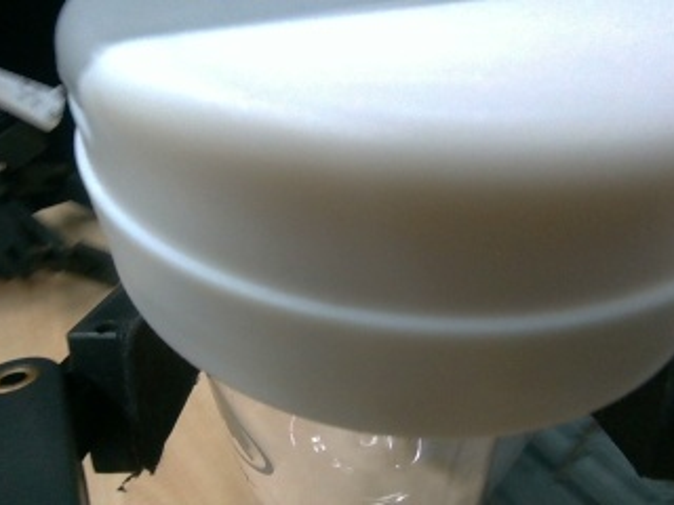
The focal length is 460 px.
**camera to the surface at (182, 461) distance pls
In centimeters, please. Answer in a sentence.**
The camera sees the surface at (182, 461) at a depth of 21.9 cm.

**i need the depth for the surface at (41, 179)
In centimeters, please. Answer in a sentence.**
The camera is separated from the surface at (41, 179) by 30.2 cm.

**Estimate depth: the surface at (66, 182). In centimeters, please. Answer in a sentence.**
By my estimate, the surface at (66, 182) is 32.8 cm from the camera.

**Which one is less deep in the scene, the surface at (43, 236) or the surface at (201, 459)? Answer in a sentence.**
Comparing how far the surface at (43, 236) and the surface at (201, 459) are from the camera, the nearer is the surface at (201, 459).

